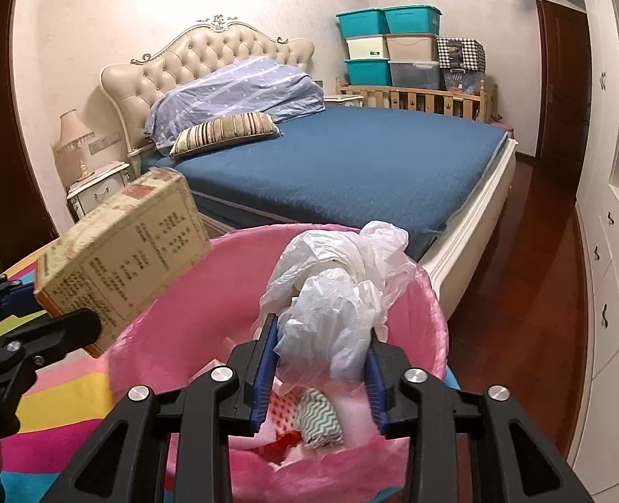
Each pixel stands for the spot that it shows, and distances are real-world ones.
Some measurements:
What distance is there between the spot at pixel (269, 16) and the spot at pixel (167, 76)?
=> Roughly 50 in.
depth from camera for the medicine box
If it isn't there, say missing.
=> Roughly 4 in.
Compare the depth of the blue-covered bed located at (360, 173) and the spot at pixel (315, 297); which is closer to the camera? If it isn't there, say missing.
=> The spot at pixel (315, 297).
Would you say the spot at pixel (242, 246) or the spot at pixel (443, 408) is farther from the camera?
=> The spot at pixel (242, 246).
